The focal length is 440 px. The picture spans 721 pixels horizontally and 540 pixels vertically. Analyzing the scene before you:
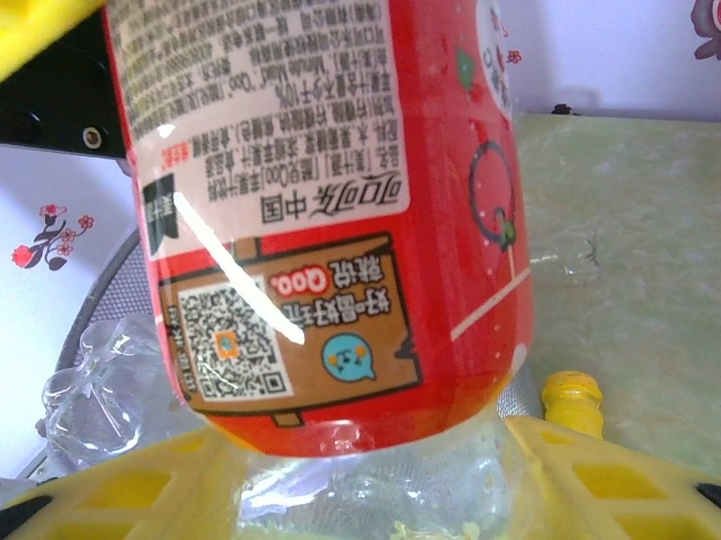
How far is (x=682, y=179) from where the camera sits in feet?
1.470

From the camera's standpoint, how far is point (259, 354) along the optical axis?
0.067m

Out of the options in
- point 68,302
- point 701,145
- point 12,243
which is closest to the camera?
point 701,145

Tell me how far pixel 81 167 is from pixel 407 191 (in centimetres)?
72.1

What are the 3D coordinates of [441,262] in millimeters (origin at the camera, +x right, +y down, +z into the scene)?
(12, -1, 68)

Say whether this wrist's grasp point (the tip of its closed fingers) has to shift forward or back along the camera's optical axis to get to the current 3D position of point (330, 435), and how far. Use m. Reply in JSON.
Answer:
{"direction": "back", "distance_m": 0.025}

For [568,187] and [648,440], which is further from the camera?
[568,187]

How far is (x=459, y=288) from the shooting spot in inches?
2.75

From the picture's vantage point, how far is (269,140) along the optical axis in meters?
0.064

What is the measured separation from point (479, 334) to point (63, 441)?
222mm

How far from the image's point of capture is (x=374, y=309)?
0.215 ft

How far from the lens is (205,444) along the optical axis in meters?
0.080

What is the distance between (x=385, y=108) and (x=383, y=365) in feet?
0.126

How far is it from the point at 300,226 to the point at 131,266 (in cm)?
29.4

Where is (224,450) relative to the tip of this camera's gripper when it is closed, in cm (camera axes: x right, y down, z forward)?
(-2.8, -0.3, -1.1)

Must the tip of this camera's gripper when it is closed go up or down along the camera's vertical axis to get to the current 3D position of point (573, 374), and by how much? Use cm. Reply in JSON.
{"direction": "down", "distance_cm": 4.6}

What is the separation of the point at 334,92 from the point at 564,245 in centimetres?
46.1

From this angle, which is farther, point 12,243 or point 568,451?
point 12,243

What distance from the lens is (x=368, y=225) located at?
0.064 meters

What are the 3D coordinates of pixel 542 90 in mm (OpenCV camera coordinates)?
(250, -253, 610)

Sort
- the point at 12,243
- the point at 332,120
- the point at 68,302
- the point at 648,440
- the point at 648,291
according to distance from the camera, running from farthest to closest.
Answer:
the point at 68,302 > the point at 12,243 > the point at 648,291 > the point at 648,440 > the point at 332,120

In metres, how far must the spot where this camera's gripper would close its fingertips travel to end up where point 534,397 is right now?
0.274

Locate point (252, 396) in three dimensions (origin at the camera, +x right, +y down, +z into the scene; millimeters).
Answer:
(-17, 20, 68)

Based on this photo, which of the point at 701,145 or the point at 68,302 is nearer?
the point at 701,145

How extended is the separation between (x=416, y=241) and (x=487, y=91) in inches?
1.18

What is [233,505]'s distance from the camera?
0.088m

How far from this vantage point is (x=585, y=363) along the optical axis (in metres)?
0.386
